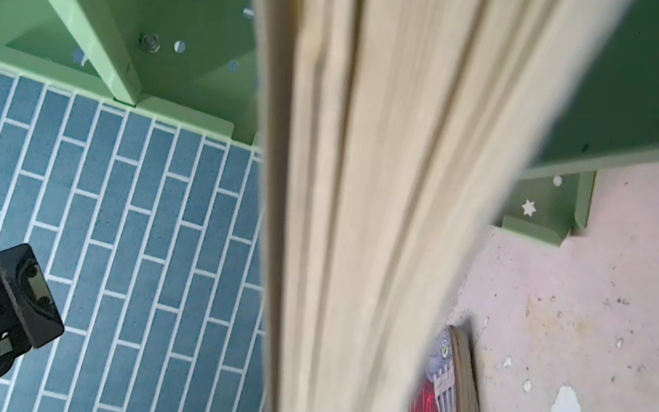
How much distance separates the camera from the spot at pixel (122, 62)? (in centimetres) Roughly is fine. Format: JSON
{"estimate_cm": 18}
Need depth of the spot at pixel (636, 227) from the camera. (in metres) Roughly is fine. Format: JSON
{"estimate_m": 0.27}
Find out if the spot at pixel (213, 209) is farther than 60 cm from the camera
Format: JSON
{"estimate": true}
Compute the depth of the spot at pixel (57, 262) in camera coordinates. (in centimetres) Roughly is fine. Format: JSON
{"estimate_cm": 70}
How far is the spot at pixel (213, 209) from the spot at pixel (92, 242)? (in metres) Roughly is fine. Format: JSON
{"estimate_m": 0.19}
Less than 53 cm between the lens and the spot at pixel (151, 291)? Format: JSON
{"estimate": false}
